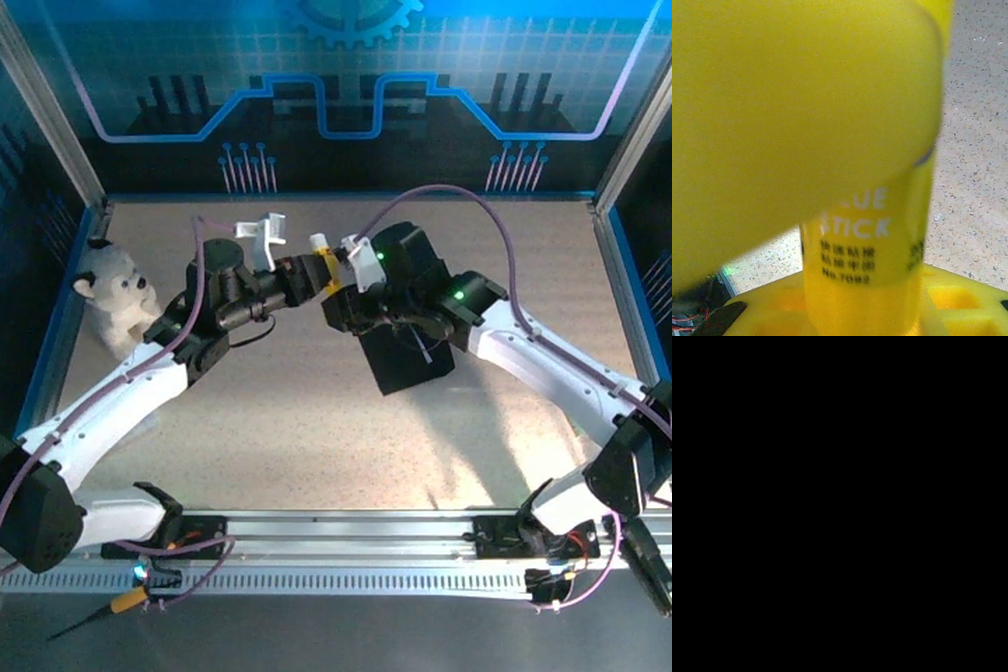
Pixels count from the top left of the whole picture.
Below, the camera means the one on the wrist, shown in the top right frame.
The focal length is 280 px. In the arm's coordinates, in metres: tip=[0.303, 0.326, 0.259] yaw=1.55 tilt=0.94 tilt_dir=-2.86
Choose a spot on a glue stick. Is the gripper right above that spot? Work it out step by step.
Glue stick: pixel (867, 245)
Going straight down, the gripper lands at: (956, 287)
Gap right in the picture ~ 0.020 m, ignoring height (the point only appears left of the landing spot because of the viewpoint)
Gap up in the picture ~ -0.001 m
Picture right, in the arm's axes = (cos(yaw), sin(yaw)) = (cos(1.55), sin(1.55)) = (0.021, 1.000)
Picture up, in the arm's axes = (-sin(yaw), cos(yaw)) = (-1.000, 0.021)
Move = gap right * picture right + gap up * picture up = 0.020 * (0.021, 1.000) + (-0.001) * (-1.000, 0.021) = (0.001, 0.020) m
Target = tip + move = (0.303, 0.326) + (0.001, 0.020) = (0.304, 0.346) m
Distance to move = sqrt(0.001**2 + 0.020**2) = 0.02002 m
Lined up (within 0.02 m)? 0.02002 >= 0.02, so no
